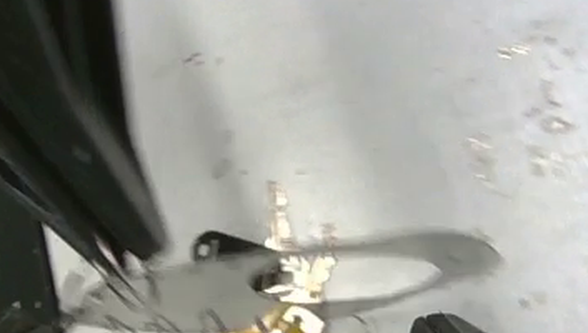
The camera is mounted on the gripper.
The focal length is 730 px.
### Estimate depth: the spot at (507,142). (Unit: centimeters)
32.0

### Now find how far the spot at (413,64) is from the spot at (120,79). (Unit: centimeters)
19.8

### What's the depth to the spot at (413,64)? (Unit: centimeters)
34.0

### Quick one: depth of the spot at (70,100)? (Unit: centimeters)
13.3

